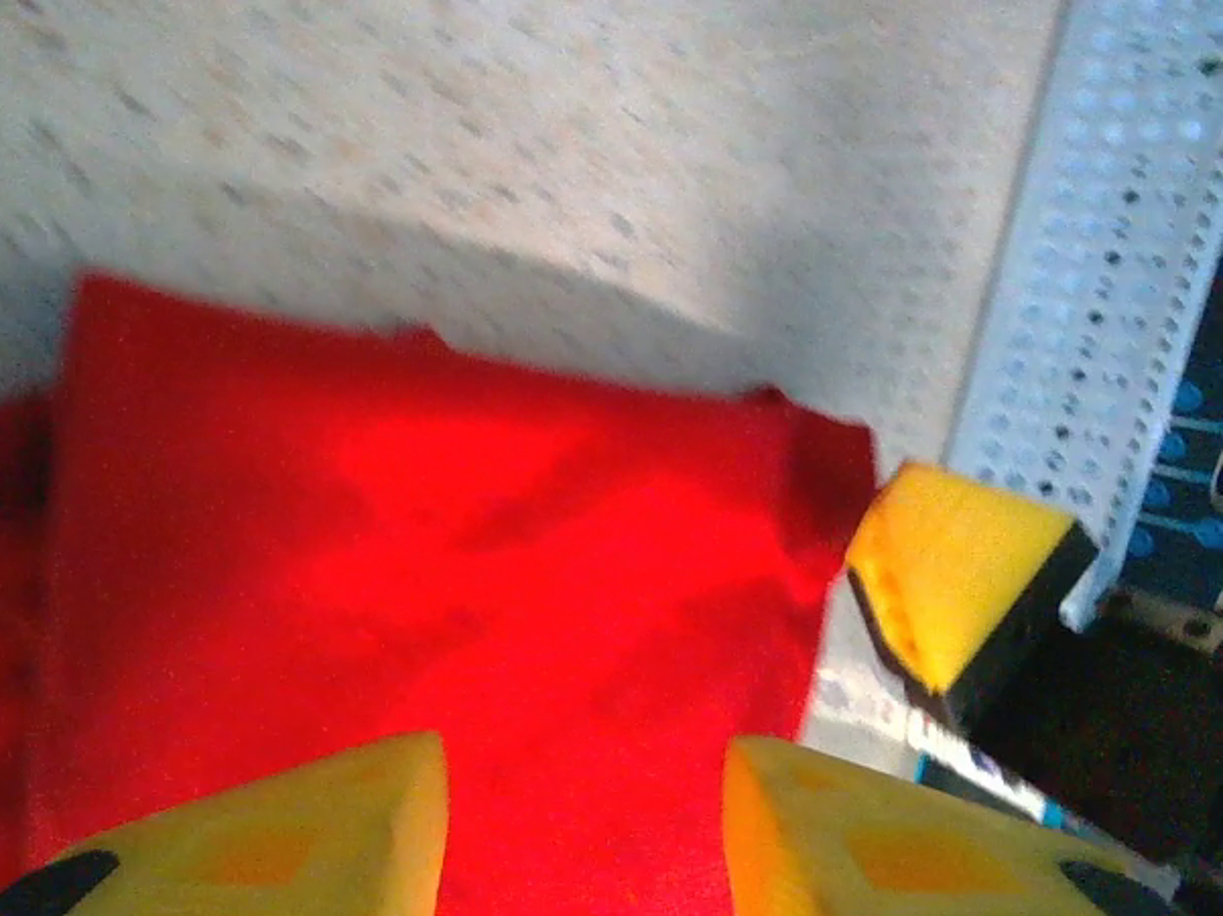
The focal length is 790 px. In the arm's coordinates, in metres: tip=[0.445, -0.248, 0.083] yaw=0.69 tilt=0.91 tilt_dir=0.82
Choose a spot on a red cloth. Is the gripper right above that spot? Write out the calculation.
Red cloth: pixel (326, 543)
Spot straight below the gripper: (315, 625)
Gap right in the image ≈ 0.003 m
Gap up in the image ≈ 0.013 m
Image right, in the arm's axes = (cos(yaw), sin(yaw)) = (cos(0.69), sin(0.69)) = (0.771, 0.637)
Image up, in the arm's axes = (-sin(yaw), cos(yaw)) = (-0.637, 0.771)
Move = gap right × image right + gap up × image up = 0.003 × (0.771, 0.637) + 0.013 × (-0.637, 0.771) = (-0.006, 0.012) m
Goal = tip + move = (0.445, -0.248) + (-0.006, 0.012) = (0.439, -0.236) m
Length of the move = √((-0.006)² + 0.012²) = 0.013 m
Lined up (within 0.02 m)? 0.013 < 0.02, so yes
